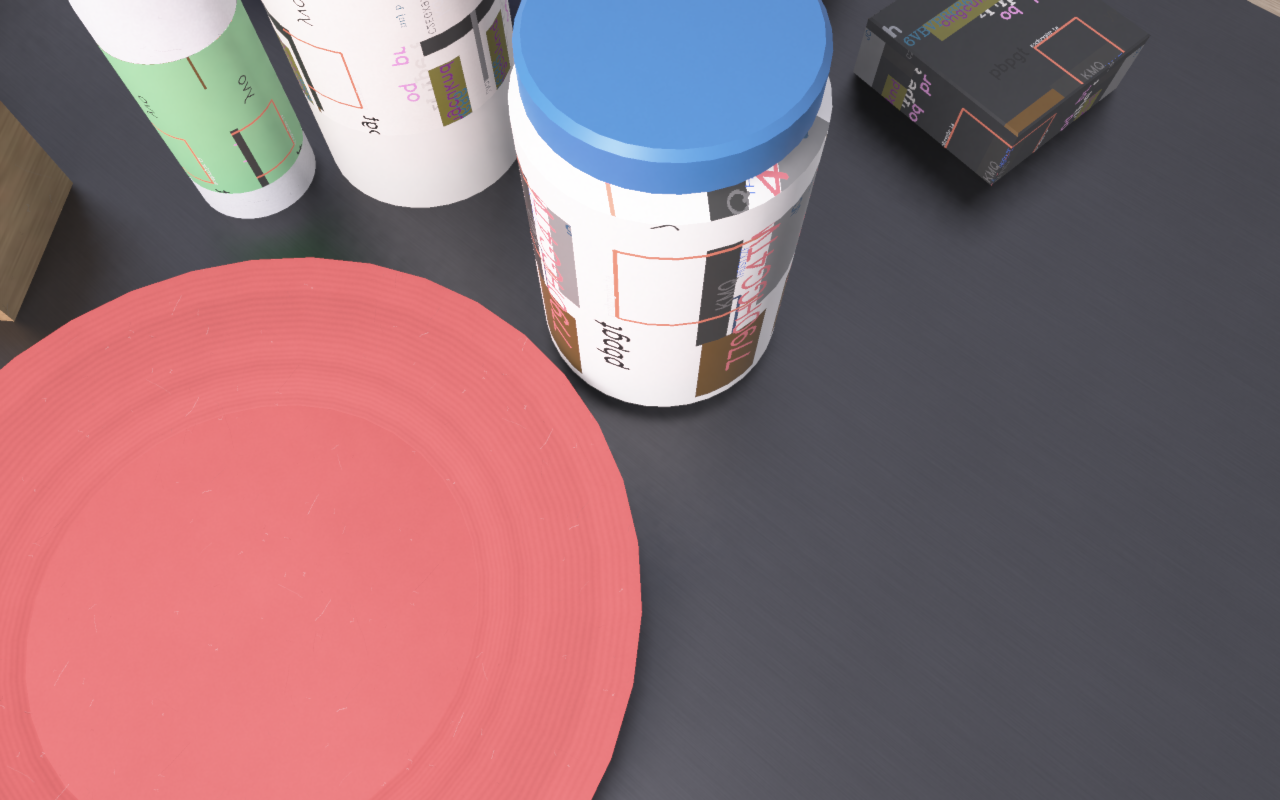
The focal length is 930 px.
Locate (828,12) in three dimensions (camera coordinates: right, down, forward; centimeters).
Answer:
(7.9, -16.2, 38.8)

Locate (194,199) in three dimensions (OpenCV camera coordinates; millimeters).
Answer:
(-167, -75, 348)

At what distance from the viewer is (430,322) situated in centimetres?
31.0

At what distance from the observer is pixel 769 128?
0.201 metres

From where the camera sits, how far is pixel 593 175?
21.0 centimetres

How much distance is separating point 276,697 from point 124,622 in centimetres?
5.4

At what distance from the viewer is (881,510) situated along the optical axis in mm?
298

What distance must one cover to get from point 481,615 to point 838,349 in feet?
0.488

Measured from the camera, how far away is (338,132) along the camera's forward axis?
31.8 centimetres

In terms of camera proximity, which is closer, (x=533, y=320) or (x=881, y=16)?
(x=533, y=320)

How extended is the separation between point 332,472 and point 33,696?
0.340ft

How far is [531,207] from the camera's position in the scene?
0.245m

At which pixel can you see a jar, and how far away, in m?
(667,179), 0.204 m

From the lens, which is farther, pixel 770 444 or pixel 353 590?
pixel 770 444

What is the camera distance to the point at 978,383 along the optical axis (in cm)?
31.7

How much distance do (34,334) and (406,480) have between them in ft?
0.482

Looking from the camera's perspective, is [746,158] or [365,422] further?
[365,422]

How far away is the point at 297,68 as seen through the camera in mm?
300
